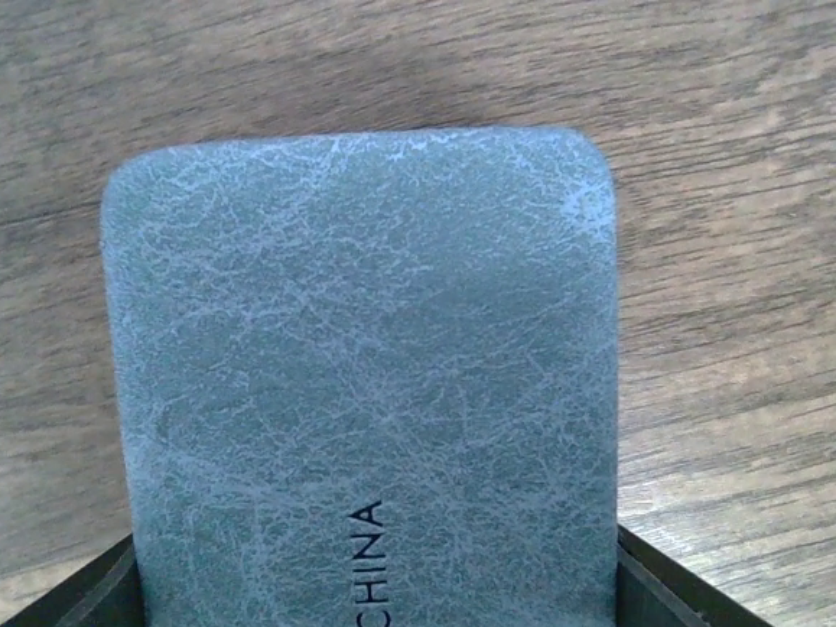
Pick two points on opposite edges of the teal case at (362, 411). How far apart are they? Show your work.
Actual size ~ 6.2 cm
Endpoints: (120, 411), (615, 411)
Size in pixels = 615 - 120 = 495 px
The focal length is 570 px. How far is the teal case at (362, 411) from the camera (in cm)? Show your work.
Distance from the camera = focal length * actual size / size in pixels = 570 * 6.2 / 495 = 7.1 cm
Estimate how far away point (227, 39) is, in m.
0.10
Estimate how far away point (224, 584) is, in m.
0.07
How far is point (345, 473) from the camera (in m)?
0.07
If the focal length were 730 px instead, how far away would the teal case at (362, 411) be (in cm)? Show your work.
Distance from the camera = focal length * actual size / size in pixels = 730 * 6.2 / 495 = 9.1 cm
